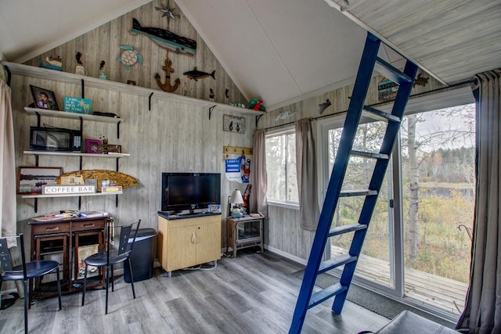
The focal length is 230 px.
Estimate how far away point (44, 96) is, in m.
2.68
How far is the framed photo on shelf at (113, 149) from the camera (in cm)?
311.3
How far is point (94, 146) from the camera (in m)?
2.97
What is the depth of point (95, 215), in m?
2.81
